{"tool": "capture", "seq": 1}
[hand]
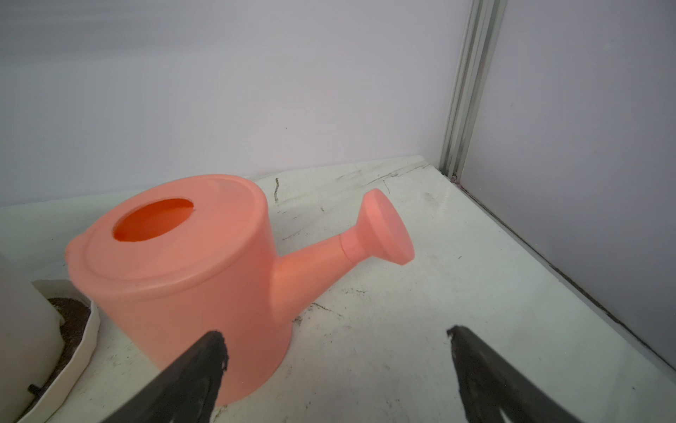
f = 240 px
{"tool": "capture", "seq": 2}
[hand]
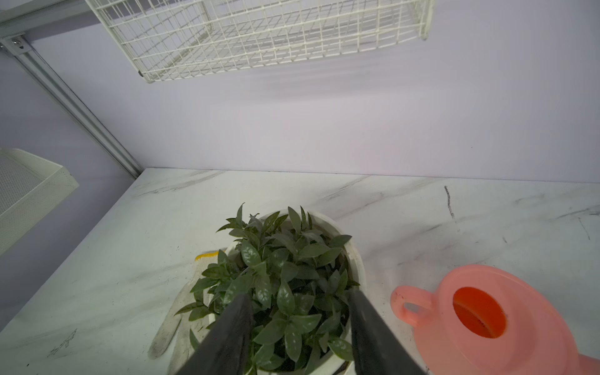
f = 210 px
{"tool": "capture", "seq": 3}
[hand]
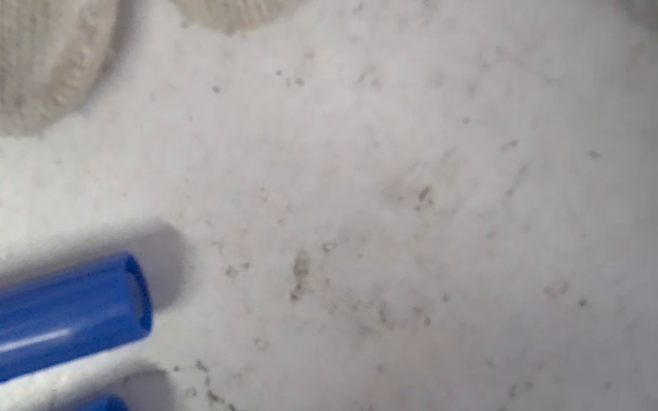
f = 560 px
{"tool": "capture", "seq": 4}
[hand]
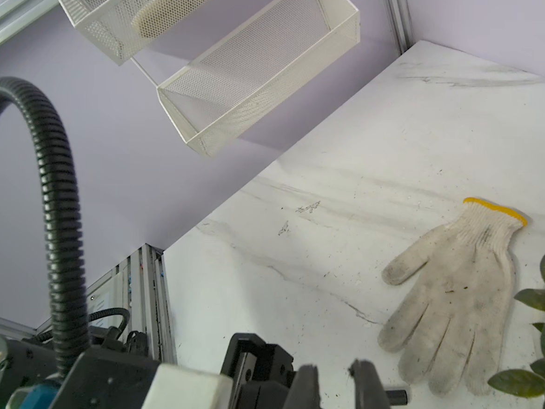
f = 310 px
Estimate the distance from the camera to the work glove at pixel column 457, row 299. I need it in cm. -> 32.0 centimeters
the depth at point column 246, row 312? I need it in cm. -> 49.2 centimeters
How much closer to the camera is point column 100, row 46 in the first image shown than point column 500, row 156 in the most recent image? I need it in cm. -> 9.6 centimeters
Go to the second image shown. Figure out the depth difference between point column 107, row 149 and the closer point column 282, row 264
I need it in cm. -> 43.4 centimeters
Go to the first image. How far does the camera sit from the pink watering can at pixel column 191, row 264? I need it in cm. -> 10.3 centimeters
